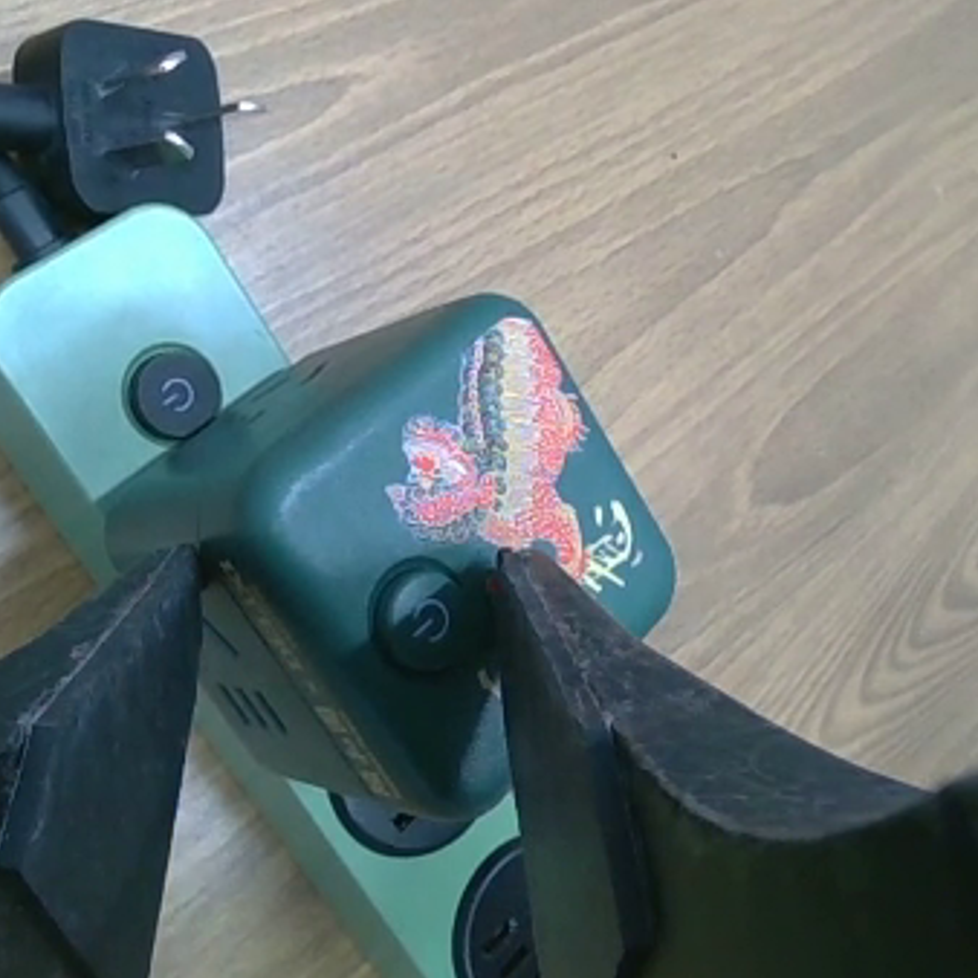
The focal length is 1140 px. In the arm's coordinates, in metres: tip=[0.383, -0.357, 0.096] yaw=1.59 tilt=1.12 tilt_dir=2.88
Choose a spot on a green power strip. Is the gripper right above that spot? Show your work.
Green power strip: at (44, 357)
Where the gripper would land: (345, 567)
Error right in the image ≈ -0.030 m
Error up in the image ≈ 0.037 m
Image right, in the arm's axes = (cos(yaw), sin(yaw)) = (cos(1.59), sin(1.59)) = (-0.019, 1.000)
Image up, in the arm's axes = (-sin(yaw), cos(yaw)) = (-1.000, -0.019)
Move = error right × image right + error up × image up = -0.030 × (-0.019, 1.000) + 0.037 × (-1.000, -0.019) = (-0.036, -0.031) m
Target = tip + move = (0.383, -0.357) + (-0.036, -0.031) = (0.347, -0.388) m
Distance to move = √((-0.036)² + (-0.031)²) = 0.048 m
Lined up (within 0.02 m)? 0.048 ≥ 0.02, so no
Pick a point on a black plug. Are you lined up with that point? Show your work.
Black plug: at (134, 94)
Where the gripper would land: (345, 567)
Error right in the image ≈ -0.016 m
Error up in the image ≈ 0.085 m
Image right, in the arm's axes = (cos(yaw), sin(yaw)) = (cos(1.59), sin(1.59)) = (-0.019, 1.000)
Image up, in the arm's axes = (-sin(yaw), cos(yaw)) = (-1.000, -0.019)
Move = error right × image right + error up × image up = -0.016 × (-0.019, 1.000) + 0.085 × (-1.000, -0.019) = (-0.085, -0.018) m
Target = tip + move = (0.383, -0.357) + (-0.085, -0.018) = (0.298, -0.375) m
Distance to move = √((-0.085)² + (-0.018)²) = 0.087 m
Lined up (within 0.02 m)? 0.087 ≥ 0.02, so no
